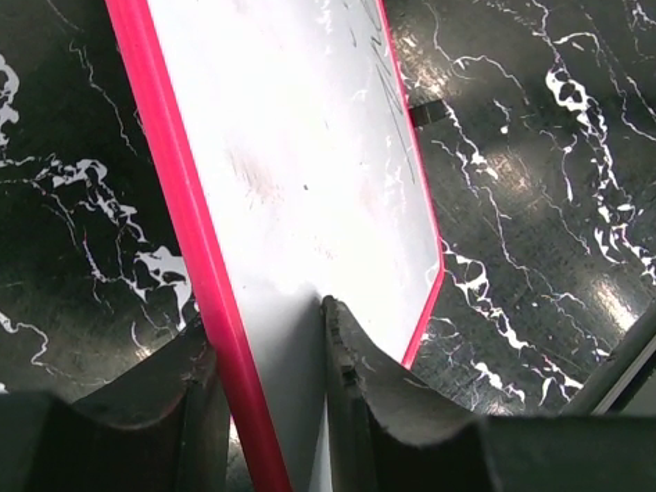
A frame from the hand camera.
further back: the point at [42, 361] or the point at [595, 71] - The point at [595, 71]
measured distance the point at [243, 329] to the point at [623, 236] - 42.2cm
the point at [481, 56] z-depth - 39.3cm
true distance the point at [481, 56] to the point at [595, 71] - 10.1cm
distance camera to the point at [13, 298] - 30.1cm
farther of the point at [623, 236] and the point at [243, 329] - The point at [623, 236]
the point at [426, 24] range from camera - 37.7cm
